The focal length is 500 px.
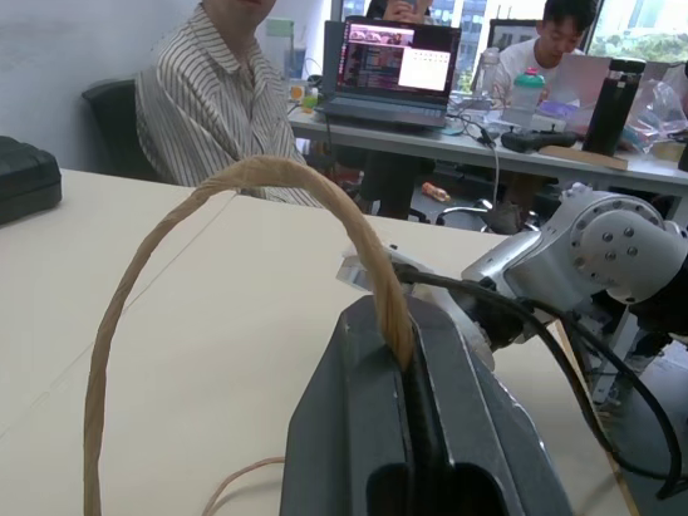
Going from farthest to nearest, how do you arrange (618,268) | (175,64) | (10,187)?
(175,64)
(10,187)
(618,268)

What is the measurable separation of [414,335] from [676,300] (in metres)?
0.306

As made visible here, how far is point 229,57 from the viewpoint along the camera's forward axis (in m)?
1.020

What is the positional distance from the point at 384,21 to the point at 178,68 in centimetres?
52.5

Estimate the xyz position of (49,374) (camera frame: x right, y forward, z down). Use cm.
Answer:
(-24.0, 39.0, 9.5)

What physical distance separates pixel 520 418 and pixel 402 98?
1.303 m

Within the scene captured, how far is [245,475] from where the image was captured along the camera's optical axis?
0.316m

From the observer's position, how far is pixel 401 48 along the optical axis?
124.9 cm

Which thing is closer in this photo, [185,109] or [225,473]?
[225,473]

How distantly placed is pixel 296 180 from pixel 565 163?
115.5cm

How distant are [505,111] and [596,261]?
1.082 meters

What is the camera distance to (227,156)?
42.91 inches

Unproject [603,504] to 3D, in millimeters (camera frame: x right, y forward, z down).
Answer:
(170, 322, 162)

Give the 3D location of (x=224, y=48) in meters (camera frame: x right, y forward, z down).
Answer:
(-0.247, 1.019, -0.429)

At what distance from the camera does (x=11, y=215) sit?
24.83 inches

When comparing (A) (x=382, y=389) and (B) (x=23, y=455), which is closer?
(A) (x=382, y=389)

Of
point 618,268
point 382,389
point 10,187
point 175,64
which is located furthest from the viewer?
point 175,64

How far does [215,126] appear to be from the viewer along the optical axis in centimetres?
105.2

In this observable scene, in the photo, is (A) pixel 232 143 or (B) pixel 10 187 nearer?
(B) pixel 10 187

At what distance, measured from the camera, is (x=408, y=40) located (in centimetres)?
124.0

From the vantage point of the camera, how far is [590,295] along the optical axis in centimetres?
32.1

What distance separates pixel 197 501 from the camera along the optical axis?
0.298 metres

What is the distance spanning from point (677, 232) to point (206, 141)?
939 millimetres
